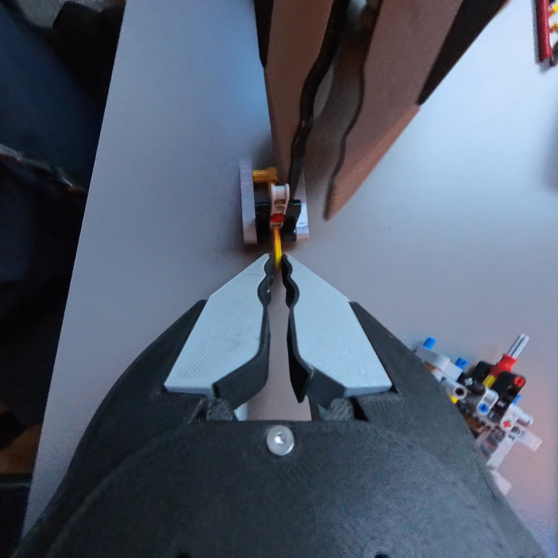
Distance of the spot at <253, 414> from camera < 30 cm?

yep

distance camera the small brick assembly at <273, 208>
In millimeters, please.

126 mm

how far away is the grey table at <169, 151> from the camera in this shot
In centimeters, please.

15.3 cm

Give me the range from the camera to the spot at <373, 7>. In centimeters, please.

14.9 cm

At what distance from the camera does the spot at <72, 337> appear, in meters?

0.147 m

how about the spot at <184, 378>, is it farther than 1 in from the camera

yep

